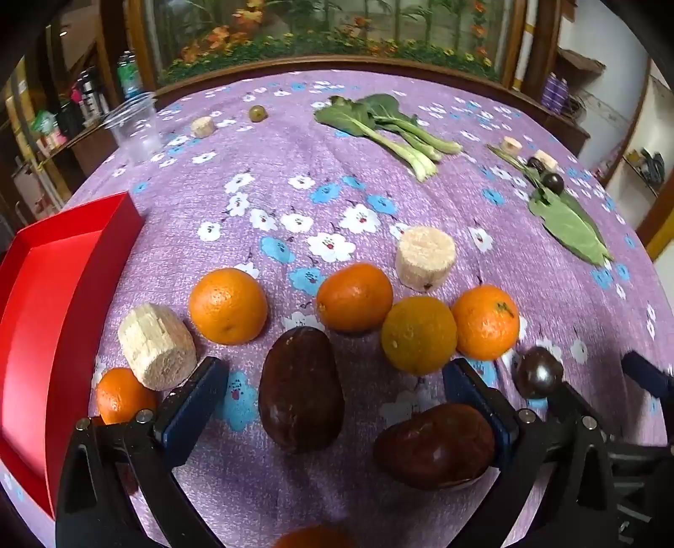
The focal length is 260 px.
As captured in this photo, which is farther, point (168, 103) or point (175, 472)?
point (168, 103)

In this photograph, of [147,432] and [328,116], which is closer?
[147,432]

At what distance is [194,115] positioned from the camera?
1.033ft

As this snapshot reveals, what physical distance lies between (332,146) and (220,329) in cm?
19.7

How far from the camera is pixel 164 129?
29.6cm

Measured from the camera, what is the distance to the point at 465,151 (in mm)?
238

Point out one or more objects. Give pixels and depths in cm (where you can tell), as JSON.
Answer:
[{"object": "dark brown avocado", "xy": [301, 390], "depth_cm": 8.2}, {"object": "clear plastic cup", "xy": [137, 127]}, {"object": "red box", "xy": [55, 304]}, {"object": "small green fruit", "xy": [258, 113], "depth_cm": 26.4}, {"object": "dark plum", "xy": [539, 371], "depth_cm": 9.0}]

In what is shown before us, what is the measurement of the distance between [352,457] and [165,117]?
1.848ft

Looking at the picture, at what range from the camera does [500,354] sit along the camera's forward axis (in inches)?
3.91

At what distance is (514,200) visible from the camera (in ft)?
0.622

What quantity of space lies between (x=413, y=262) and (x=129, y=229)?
0.202 metres

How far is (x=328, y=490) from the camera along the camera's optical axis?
81 millimetres

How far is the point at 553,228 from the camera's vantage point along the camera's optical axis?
0.168 meters

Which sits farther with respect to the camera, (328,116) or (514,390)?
(328,116)

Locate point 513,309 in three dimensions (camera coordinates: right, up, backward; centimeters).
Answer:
(8.0, -1.1, -9.7)

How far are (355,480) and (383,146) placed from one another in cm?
25.4

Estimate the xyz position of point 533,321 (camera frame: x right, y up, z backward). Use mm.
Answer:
(120, -23, -123)

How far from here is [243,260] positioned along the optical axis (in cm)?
14.5
